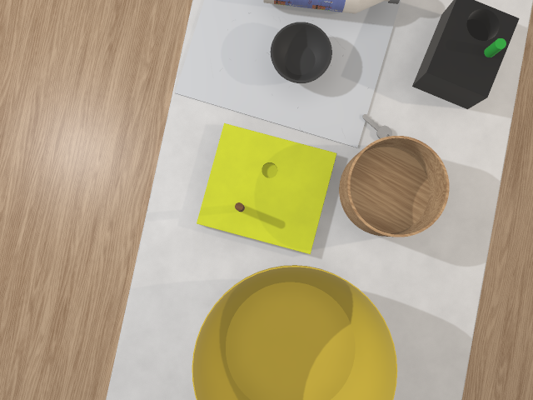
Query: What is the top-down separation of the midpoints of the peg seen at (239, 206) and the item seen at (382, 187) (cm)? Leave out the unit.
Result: 21.3
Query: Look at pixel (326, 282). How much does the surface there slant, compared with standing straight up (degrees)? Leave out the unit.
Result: 24
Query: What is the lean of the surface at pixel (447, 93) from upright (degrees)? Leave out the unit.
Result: 0
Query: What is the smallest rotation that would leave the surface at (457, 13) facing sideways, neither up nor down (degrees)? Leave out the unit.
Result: 90
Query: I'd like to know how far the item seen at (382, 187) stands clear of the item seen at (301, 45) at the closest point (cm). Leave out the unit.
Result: 11.9
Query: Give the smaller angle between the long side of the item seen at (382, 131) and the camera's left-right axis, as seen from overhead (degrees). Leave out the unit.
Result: 42
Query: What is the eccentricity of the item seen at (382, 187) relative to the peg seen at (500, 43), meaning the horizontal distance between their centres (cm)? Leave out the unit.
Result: 22.4
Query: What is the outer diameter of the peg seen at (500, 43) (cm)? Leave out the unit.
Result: 1.4
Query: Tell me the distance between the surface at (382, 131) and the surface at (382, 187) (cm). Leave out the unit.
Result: 8.4
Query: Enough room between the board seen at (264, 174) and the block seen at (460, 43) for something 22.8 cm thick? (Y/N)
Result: N
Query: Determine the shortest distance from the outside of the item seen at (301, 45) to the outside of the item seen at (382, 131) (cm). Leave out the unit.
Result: 8.6
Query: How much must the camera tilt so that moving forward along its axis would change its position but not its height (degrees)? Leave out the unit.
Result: 87
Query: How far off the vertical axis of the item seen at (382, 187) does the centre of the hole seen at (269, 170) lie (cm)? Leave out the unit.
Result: 17.2
